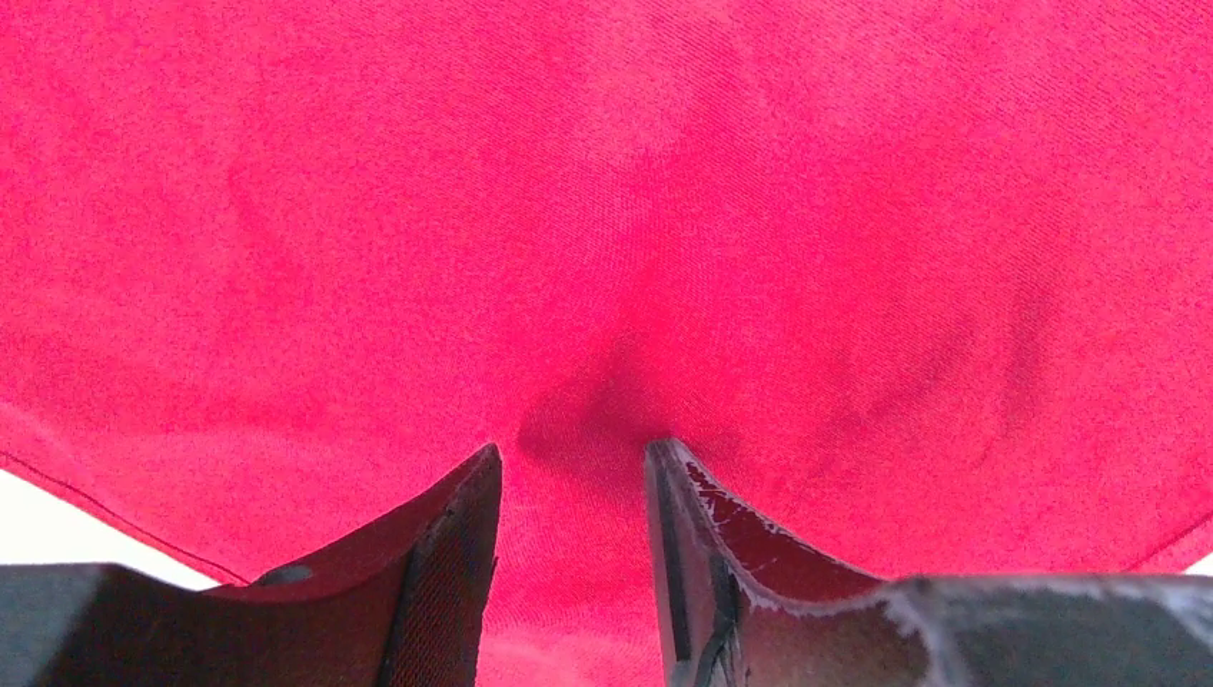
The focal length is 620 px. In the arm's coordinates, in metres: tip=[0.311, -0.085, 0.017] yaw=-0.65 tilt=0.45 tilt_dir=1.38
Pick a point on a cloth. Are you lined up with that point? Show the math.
Cloth: at (794, 232)
Going straight down, the gripper lands at: (588, 441)
Offset right in the picture ≈ 0.042 m
Offset up in the picture ≈ 0.055 m
Picture right, in the arm's axes = (cos(yaw), sin(yaw)) = (cos(-0.65), sin(-0.65)) = (0.796, -0.605)
Picture up, in the arm's axes = (-sin(yaw), cos(yaw)) = (0.605, 0.796)
Move = offset right * picture right + offset up * picture up = 0.042 * (0.796, -0.605) + 0.055 * (0.605, 0.796) = (0.067, 0.018) m
Target = tip + move = (0.311, -0.085) + (0.067, 0.018) = (0.378, -0.067) m
Length of the move = sqrt(0.067^2 + 0.018^2) = 0.069 m
Lined up (within 0.02 m)? 0.069 >= 0.02, so no
